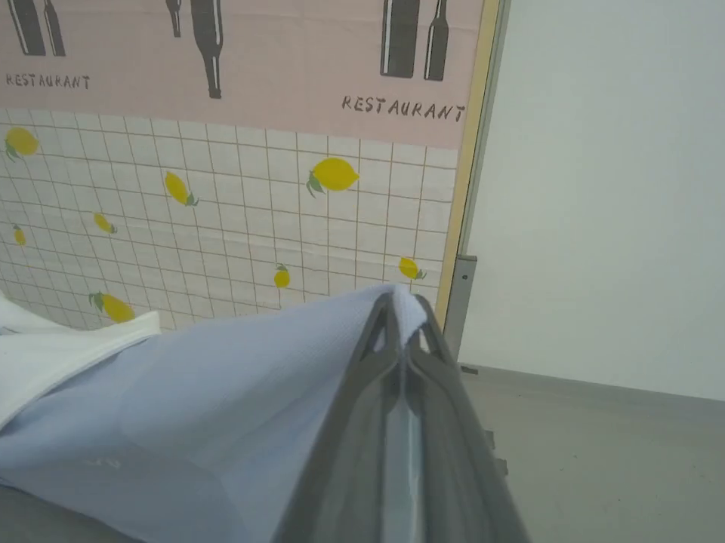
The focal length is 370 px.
* **the spot at pixel (x=127, y=121) camera depth:** 586 millimeters
* **the spot at pixel (x=462, y=75) camera depth:** 494 millimeters
* **the spot at pixel (x=516, y=180) camera depth:** 651 millimeters
